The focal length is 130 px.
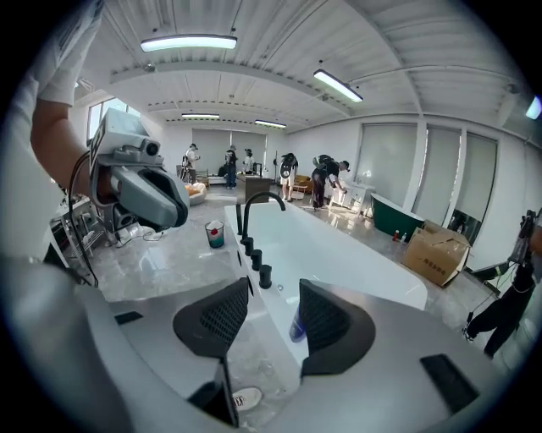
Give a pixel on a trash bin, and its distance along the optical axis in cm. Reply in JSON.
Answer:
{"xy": [215, 235], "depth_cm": 150.4}

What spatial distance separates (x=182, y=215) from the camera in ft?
0.44

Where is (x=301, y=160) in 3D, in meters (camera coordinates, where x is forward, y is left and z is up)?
(5.204, -1.235, 2.456)

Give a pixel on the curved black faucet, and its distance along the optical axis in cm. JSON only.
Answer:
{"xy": [246, 215], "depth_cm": 64.6}

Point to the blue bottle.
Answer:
(296,326)

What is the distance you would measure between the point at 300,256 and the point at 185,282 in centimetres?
114.8

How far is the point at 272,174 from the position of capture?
5.92 meters

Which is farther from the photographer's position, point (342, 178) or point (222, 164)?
point (222, 164)

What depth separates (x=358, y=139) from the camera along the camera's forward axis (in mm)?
2962

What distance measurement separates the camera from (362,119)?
266.5 cm

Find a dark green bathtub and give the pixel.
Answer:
(398, 216)

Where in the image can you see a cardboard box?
(439, 250)

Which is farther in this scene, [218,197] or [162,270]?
[218,197]

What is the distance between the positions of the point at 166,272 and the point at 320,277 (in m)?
1.50

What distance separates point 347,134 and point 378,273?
426.1 centimetres

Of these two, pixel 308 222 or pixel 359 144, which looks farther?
pixel 359 144

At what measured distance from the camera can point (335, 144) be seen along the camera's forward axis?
3.67m

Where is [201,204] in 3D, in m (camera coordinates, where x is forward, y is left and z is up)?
(3.028, 1.807, 0.323)

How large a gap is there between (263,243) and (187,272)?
0.89 m

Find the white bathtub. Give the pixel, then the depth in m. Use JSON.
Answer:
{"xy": [339, 254], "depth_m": 0.876}

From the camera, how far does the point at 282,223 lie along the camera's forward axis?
1.54 metres

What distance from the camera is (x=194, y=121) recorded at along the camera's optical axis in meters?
4.03

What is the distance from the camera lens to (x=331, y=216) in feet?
9.73
